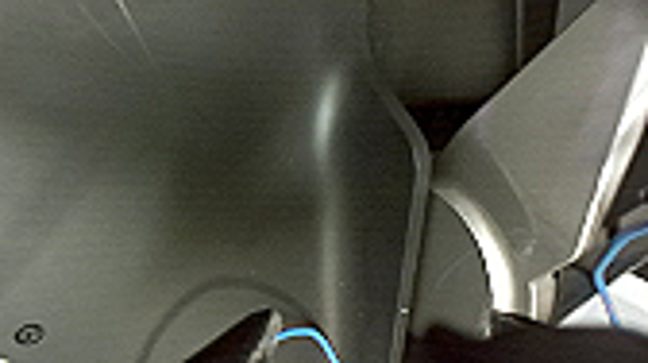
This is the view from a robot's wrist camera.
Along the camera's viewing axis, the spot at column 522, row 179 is 16.1 cm out.
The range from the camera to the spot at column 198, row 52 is 14.6 cm.
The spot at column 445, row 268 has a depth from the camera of 18.5 cm.
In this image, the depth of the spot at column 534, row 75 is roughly 15.9 cm.
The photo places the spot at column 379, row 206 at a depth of 18.4 cm.
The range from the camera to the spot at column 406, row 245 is 18.4 cm.
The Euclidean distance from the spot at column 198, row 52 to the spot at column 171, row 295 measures 11.2 cm.
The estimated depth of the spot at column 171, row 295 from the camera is 16.5 cm.
